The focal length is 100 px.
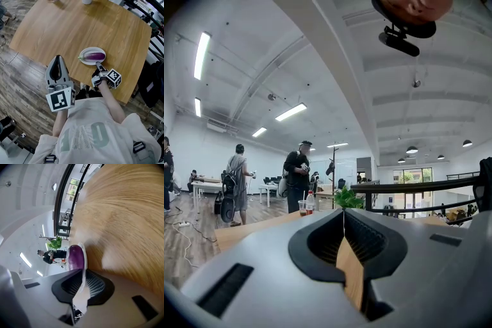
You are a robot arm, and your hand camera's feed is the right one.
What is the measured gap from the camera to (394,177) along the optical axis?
5.838 metres

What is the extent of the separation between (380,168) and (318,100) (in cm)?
603.4

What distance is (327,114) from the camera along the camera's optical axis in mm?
3541

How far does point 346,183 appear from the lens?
221.33 inches

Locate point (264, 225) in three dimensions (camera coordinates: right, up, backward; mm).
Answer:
(-435, -405, -546)

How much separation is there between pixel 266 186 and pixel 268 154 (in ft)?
10.370

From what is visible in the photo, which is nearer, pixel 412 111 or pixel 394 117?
pixel 412 111

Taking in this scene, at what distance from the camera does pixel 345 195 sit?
617mm

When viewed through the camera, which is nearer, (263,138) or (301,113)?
(301,113)

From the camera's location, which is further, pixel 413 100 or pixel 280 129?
pixel 280 129

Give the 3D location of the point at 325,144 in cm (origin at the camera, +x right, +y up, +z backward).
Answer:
(-16.4, 126.0, -640.4)

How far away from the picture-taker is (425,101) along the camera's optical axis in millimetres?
1941

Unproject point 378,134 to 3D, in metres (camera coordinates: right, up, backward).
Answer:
(2.680, 1.634, -4.640)

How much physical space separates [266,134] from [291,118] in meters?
2.476

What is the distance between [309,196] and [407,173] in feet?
24.346

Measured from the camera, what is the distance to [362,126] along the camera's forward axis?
5.802 feet

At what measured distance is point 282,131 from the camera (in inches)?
193.10

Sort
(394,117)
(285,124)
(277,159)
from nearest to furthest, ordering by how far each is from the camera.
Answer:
(394,117)
(285,124)
(277,159)

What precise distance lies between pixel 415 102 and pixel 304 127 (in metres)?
4.773

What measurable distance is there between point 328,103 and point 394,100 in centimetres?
224.4

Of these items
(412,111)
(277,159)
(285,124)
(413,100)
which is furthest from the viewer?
(277,159)

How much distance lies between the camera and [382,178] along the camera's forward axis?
625.6 cm

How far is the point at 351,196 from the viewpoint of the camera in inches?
23.42
